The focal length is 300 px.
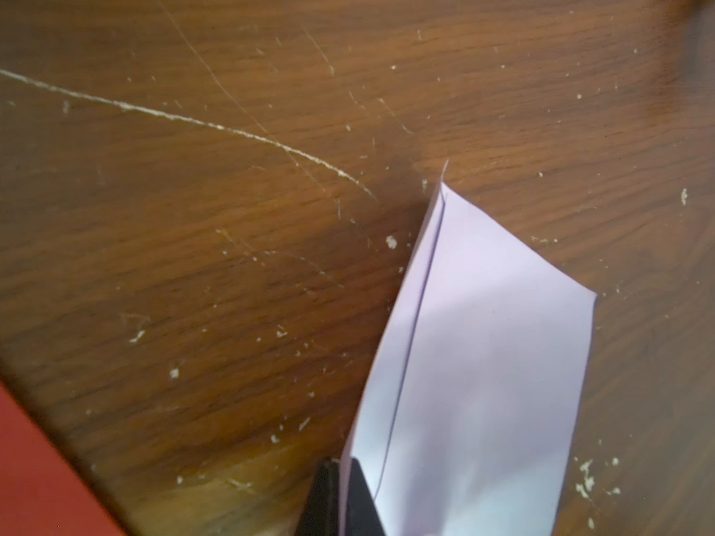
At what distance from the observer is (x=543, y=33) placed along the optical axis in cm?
16.6

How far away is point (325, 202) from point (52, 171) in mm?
77

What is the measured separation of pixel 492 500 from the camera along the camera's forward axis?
0.413 ft

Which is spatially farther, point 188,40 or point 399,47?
point 399,47

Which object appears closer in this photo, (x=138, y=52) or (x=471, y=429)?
(x=138, y=52)

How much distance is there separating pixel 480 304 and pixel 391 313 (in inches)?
1.64

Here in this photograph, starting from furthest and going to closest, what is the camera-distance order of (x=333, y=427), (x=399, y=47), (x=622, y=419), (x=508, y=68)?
(x=622, y=419), (x=508, y=68), (x=399, y=47), (x=333, y=427)

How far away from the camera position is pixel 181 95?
0.09 meters

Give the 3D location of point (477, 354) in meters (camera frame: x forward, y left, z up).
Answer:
(0.128, -0.049, -0.034)

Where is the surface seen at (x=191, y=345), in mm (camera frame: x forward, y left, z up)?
(88, 51, -22)

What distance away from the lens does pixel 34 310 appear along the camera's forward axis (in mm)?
73

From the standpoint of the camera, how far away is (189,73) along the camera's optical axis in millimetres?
94

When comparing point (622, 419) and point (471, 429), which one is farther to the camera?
point (622, 419)

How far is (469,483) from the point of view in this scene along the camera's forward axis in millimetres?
121

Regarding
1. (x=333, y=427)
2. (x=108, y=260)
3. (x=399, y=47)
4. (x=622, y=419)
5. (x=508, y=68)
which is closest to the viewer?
(x=108, y=260)

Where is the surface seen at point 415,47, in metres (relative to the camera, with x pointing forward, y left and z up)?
(0.132, -0.023, 0.083)

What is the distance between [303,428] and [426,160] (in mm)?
107

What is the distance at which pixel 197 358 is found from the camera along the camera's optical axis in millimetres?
88

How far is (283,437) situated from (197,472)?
27mm

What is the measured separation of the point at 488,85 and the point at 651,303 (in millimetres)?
157

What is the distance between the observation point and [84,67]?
83mm

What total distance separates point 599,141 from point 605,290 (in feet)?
0.25

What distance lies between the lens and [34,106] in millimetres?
77
